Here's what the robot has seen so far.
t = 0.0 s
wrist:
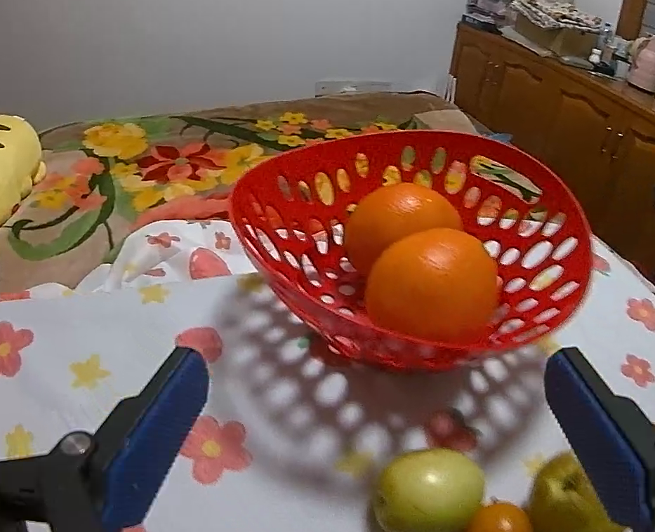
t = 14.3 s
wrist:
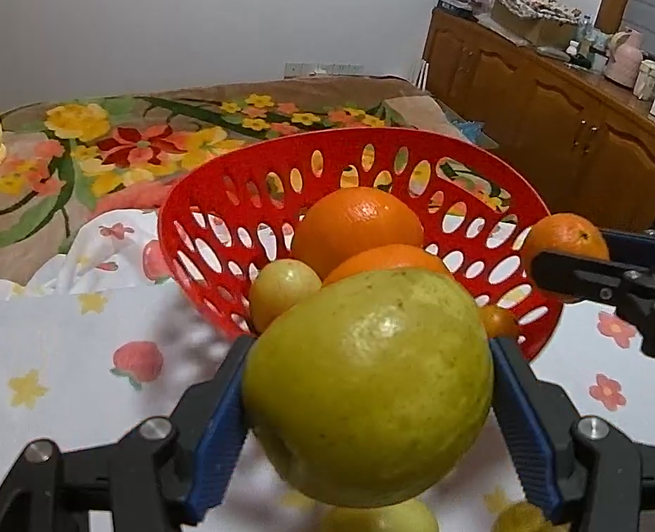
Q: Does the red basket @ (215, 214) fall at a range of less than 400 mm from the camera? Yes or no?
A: Yes.
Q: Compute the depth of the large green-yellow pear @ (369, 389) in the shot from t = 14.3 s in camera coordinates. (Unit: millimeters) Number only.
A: 82
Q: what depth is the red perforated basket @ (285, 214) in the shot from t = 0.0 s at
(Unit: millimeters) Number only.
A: 317
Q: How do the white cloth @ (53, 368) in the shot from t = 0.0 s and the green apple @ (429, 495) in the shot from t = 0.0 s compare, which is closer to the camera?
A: green apple
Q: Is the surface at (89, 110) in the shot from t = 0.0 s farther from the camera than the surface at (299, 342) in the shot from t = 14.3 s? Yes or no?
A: Yes.
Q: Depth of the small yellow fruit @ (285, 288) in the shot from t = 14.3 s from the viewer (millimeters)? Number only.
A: 239
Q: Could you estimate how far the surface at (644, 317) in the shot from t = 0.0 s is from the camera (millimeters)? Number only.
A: 326
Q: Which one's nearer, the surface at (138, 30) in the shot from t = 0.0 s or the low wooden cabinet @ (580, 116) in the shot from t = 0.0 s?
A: low wooden cabinet @ (580, 116) in the shot from t = 0.0 s
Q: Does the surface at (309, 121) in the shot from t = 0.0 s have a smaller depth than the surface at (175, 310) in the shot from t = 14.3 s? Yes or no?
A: No.
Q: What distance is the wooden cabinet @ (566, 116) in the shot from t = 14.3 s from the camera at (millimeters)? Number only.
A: 1351
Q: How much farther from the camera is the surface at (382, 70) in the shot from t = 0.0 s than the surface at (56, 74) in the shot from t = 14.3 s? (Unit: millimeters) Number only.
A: 524
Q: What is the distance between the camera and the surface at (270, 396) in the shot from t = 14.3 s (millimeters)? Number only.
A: 90
